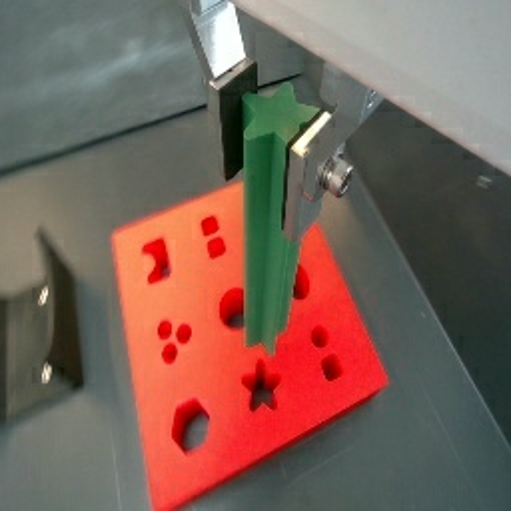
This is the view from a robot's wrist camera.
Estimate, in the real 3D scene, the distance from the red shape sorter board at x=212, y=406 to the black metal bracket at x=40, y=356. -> 8.5 in
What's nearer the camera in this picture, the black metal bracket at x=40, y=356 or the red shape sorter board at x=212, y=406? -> the red shape sorter board
